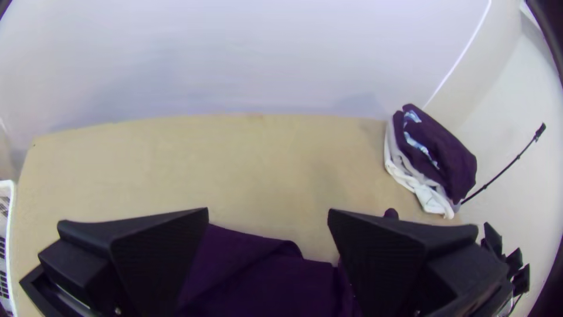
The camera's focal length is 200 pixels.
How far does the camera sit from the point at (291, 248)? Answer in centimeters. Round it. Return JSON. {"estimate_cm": 25}
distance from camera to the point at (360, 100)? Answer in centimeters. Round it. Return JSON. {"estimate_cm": 65}
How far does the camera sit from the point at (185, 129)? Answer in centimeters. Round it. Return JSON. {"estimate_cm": 36}
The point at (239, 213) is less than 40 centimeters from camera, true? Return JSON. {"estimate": true}
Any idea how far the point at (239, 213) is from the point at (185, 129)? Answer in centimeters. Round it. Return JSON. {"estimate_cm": 19}
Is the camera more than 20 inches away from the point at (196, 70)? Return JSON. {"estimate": false}
